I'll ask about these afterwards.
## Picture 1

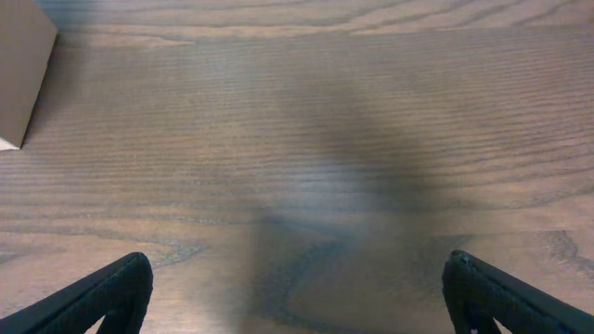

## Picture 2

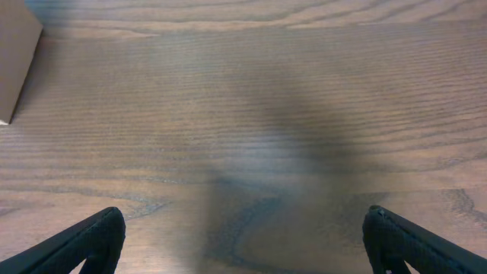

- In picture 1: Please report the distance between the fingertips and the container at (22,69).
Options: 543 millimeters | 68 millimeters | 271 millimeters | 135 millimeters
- 271 millimeters
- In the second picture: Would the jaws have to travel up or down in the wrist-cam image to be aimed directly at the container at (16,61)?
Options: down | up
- up
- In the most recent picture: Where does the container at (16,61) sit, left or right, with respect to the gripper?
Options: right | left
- left
